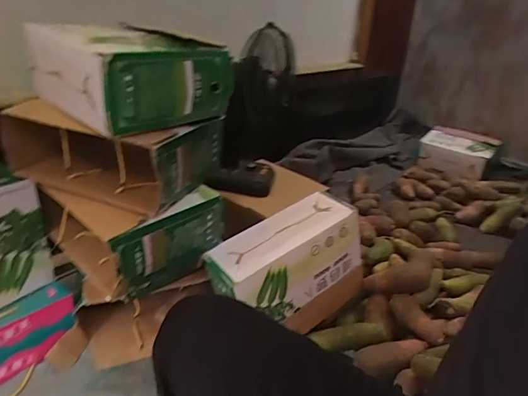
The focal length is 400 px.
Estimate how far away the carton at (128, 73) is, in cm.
82.1
